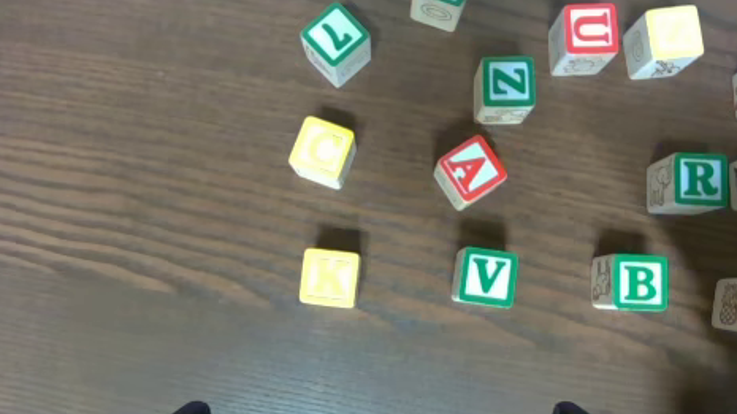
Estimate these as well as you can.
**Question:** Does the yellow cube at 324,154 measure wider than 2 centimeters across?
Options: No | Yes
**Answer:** Yes

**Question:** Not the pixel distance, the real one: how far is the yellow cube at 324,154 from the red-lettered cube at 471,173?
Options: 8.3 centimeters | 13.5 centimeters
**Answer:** 8.3 centimeters

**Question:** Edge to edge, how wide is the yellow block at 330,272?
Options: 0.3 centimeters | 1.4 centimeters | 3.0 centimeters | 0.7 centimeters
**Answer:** 3.0 centimeters

